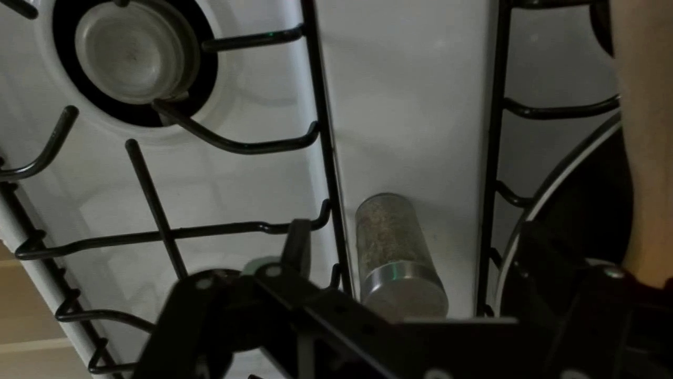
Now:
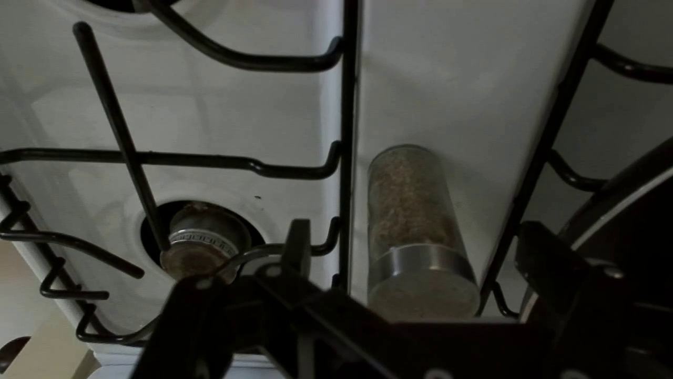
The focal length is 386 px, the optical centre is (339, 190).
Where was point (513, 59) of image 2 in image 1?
[447, 118]
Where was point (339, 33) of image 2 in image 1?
[315, 119]
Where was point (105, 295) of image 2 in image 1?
hidden
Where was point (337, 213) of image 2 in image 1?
[337, 261]
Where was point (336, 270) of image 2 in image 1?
hidden
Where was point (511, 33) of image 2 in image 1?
[439, 100]
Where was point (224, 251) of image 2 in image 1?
hidden
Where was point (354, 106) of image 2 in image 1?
[335, 169]
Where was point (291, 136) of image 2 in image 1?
[290, 201]
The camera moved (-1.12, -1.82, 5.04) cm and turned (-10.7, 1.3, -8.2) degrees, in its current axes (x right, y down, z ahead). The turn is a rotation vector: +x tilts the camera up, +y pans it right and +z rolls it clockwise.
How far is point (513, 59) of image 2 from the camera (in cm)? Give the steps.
In image 1: (447, 118)
Lens distortion: small
With the camera's turn undone = (447, 118) rotated by (10.7, -1.3, 8.2) degrees = (458, 57)
Shift in x = 458 - 513 = -55 px
Pixels from centre = 458 - 339 = 119 px
Depth = (focal length * move right - pixels from centre * move ahead) / shift = (386 * (-1.12) - 119 * 5.04) / (-55) = (-432.32 - 599.76) / (-55) = -1032.08 / (-55) = 18.8 cm
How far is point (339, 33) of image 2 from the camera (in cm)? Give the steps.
In image 1: (315, 119)
Lens distortion: small
With the camera's turn undone = (315, 119) rotated by (10.7, -1.3, 8.2) degrees = (321, 37)
Shift in x = 321 - 339 = -18 px
Pixels from centre = 321 - 339 = -18 px
Depth = (focal length * move right - pixels from centre * move ahead) / shift = (386 * (-1.12) - (-18) * 5.04) / (-18) = (-432.32 - (-90.72)) / (-18) = -341.6 / (-18) = 19.0 cm
